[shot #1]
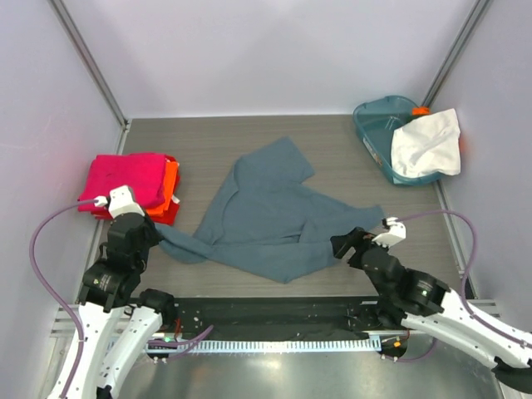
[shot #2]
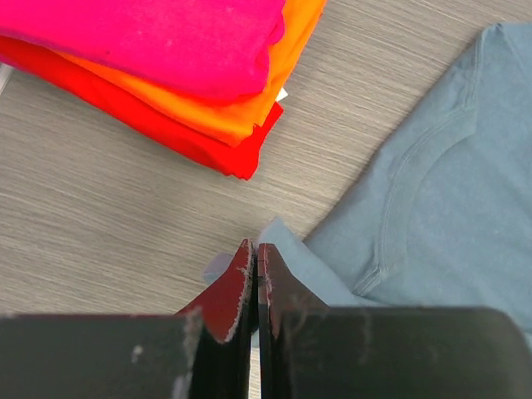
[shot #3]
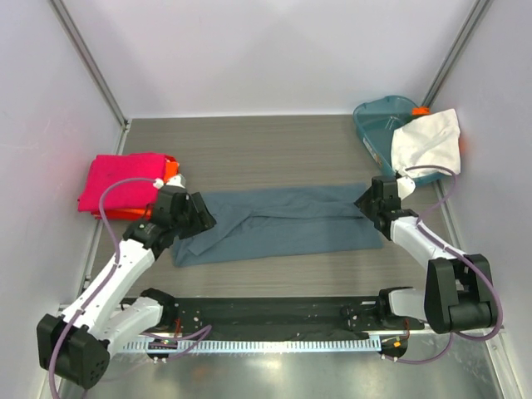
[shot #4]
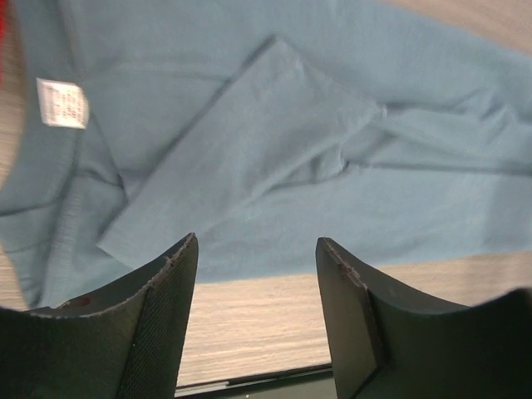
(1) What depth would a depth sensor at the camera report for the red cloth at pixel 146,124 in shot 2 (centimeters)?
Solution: 28.8
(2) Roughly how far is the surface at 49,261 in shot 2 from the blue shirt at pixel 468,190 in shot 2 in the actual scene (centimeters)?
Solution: 40.0
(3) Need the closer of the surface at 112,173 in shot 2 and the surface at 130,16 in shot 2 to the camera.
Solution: surface at 130,16 in shot 2
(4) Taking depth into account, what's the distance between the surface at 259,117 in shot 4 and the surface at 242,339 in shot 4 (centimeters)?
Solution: 19.8
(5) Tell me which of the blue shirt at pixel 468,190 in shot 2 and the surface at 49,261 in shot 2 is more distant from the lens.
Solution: blue shirt at pixel 468,190 in shot 2
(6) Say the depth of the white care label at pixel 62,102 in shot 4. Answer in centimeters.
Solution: 20.2
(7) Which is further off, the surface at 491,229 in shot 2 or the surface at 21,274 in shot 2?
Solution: surface at 491,229 in shot 2
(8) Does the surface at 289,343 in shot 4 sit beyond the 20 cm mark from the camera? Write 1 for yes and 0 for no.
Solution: 1
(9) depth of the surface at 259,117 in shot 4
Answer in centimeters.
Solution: 25.9
